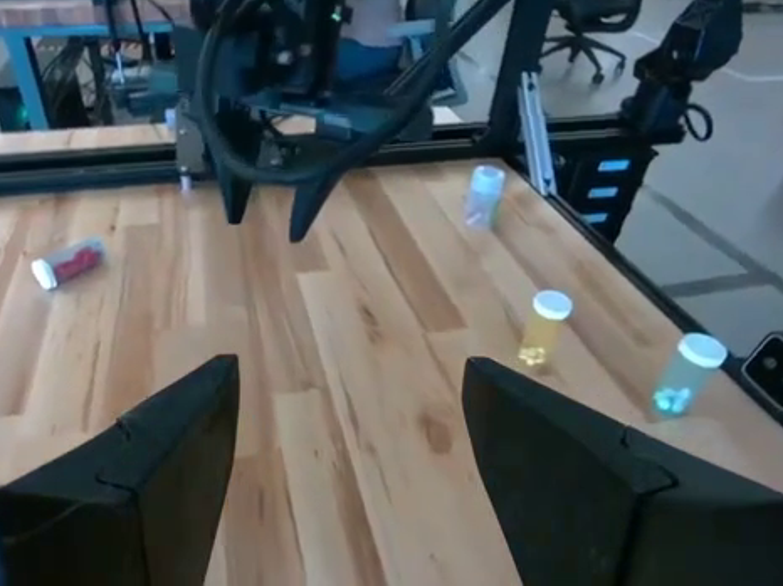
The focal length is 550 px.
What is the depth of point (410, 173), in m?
0.69
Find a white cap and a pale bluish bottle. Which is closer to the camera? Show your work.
White cap: at (703, 350), depth ≈ 36.8 cm
Pale bluish bottle: at (486, 182), depth ≈ 56.1 cm
Depths: 36.8 < 56.1
Closer: white cap
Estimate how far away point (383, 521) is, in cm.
33.5
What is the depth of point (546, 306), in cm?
40.3
